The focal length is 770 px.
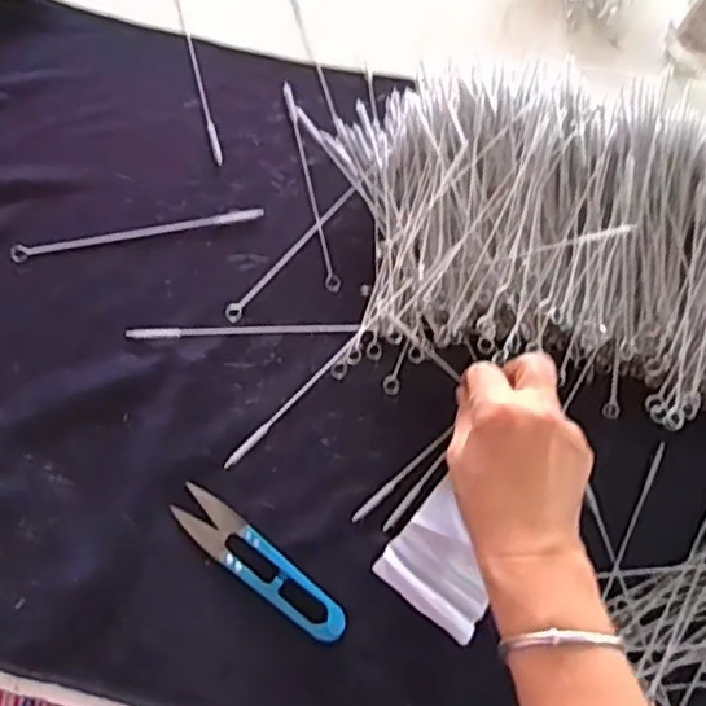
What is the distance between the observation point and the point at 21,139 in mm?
507

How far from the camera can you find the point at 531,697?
1.274ft

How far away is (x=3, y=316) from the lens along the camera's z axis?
0.464m

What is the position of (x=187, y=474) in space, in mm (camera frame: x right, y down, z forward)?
(-102, 73, 457)

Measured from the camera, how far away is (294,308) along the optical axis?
51.1 cm

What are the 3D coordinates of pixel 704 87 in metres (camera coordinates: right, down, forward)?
(0.270, -0.210, 0.639)

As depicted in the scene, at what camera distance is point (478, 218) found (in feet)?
1.655

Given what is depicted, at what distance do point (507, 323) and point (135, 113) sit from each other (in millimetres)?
297

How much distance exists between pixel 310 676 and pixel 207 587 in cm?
7.4

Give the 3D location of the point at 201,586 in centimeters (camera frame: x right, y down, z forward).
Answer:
(-8.9, 13.3, 43.8)

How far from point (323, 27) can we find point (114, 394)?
32.9cm

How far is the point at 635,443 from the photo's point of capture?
20.72 inches

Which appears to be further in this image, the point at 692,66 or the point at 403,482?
the point at 692,66

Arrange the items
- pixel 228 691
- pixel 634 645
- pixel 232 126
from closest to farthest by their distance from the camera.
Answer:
pixel 228 691 < pixel 634 645 < pixel 232 126

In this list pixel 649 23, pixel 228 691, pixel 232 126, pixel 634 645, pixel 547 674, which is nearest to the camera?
pixel 547 674

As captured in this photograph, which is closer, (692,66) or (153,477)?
(153,477)

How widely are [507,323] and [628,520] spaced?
5.66 inches

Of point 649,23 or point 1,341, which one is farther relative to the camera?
point 649,23

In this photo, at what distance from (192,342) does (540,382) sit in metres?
0.211

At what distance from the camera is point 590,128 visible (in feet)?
1.748

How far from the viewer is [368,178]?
538 millimetres

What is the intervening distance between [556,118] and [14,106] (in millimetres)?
370

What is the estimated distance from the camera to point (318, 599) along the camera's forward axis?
0.449 metres
